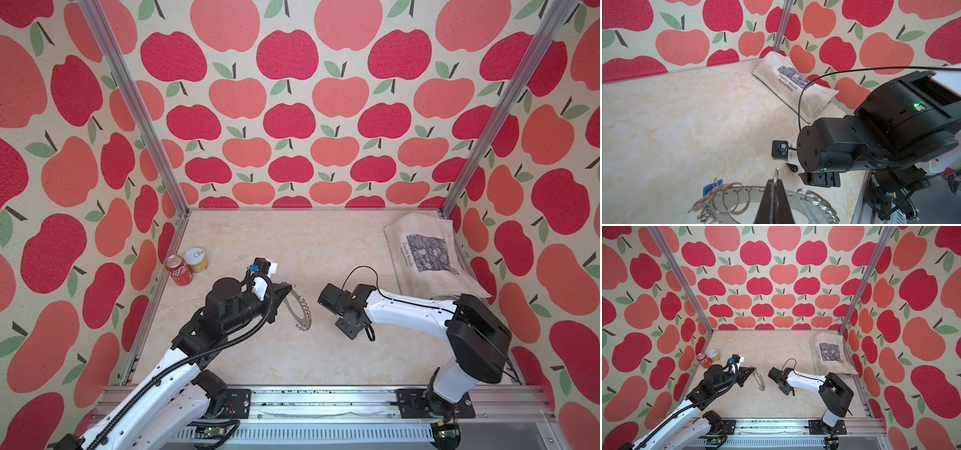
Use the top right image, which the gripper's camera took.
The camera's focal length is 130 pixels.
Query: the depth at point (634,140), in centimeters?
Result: Point (634,140) sits about 29.7cm away.
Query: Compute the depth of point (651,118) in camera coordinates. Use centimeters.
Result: I'd say 34.3cm.
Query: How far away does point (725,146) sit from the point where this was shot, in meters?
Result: Around 0.366m.
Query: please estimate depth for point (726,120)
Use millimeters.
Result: About 422mm.
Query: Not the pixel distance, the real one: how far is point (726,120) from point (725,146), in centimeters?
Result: About 8.8cm, straight-line.
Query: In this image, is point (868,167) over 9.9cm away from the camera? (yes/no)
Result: Yes
